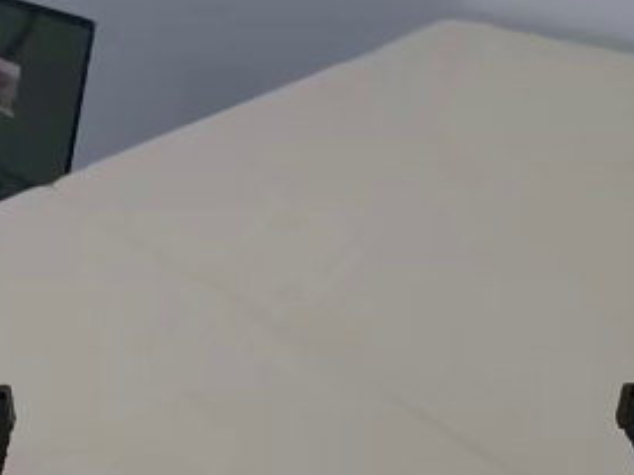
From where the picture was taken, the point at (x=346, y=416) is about 35.7 centimeters away.
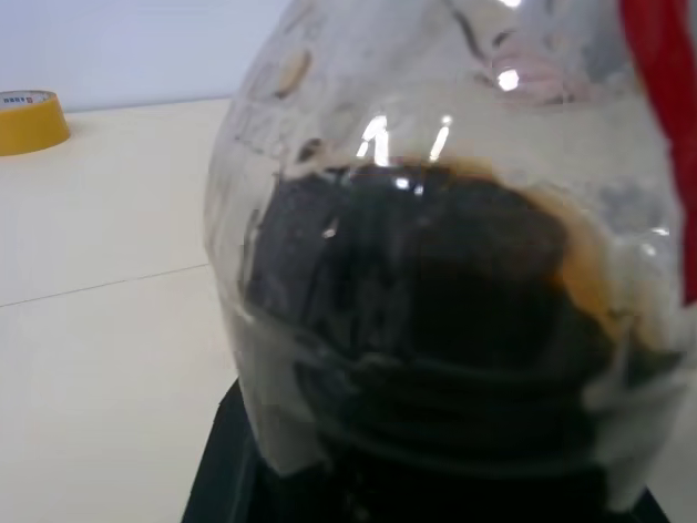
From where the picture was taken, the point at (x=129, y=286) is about 22.3 centimeters away.
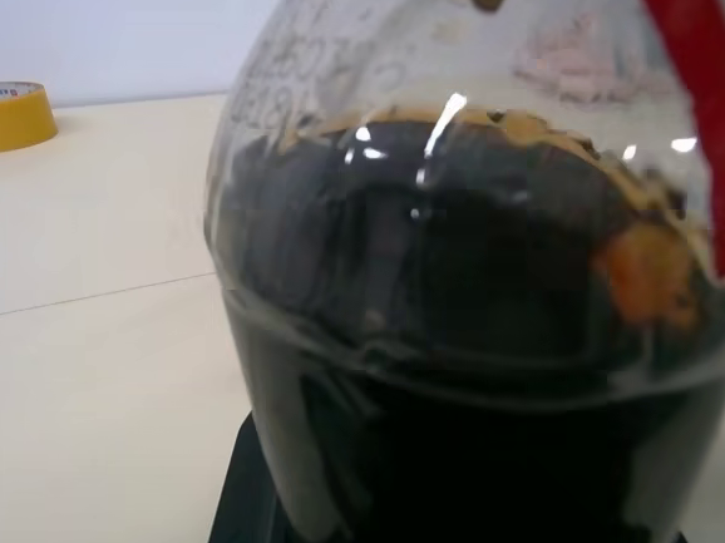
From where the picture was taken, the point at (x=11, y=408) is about 16.8 centimeters away.
